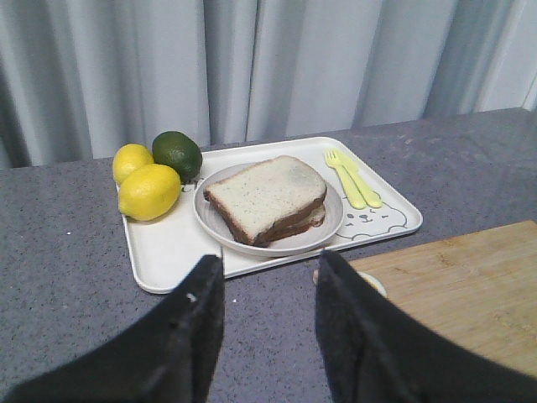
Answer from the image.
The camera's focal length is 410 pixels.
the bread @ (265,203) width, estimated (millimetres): 137
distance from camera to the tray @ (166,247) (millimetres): 487
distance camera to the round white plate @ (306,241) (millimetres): 509
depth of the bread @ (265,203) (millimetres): 496
